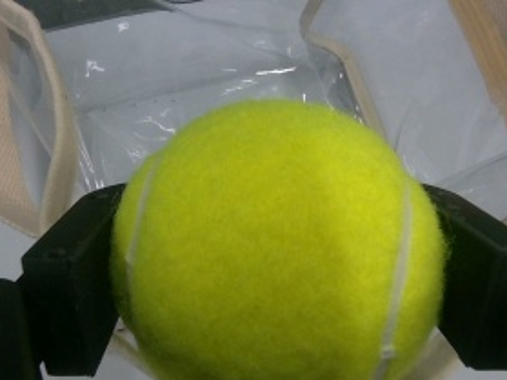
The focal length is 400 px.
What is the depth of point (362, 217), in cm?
6.9
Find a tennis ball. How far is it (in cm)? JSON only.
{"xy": [277, 262], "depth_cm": 6.5}
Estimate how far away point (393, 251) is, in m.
0.069
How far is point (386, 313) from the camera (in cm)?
6.8
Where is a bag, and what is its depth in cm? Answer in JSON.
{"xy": [455, 73], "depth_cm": 33.5}
